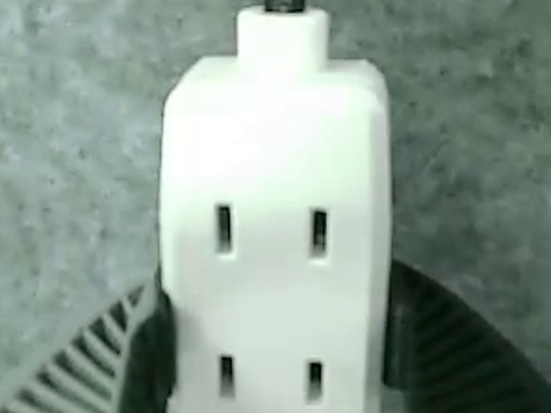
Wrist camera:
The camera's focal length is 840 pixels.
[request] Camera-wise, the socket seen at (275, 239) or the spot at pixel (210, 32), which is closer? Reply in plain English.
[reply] From the camera's viewpoint, the closer of the socket seen at (275, 239) and the spot at pixel (210, 32) is the socket seen at (275, 239).
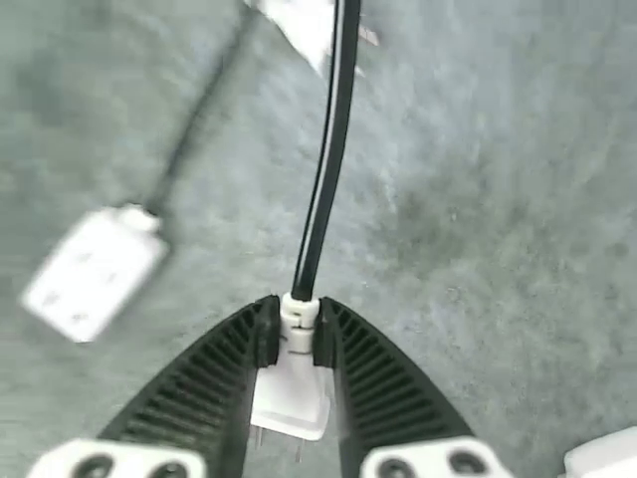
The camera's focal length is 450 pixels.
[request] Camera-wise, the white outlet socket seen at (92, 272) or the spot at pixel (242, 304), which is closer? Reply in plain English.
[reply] From the camera's viewpoint, the closer of the white outlet socket seen at (92, 272) and the spot at pixel (242, 304) is the white outlet socket seen at (92, 272).
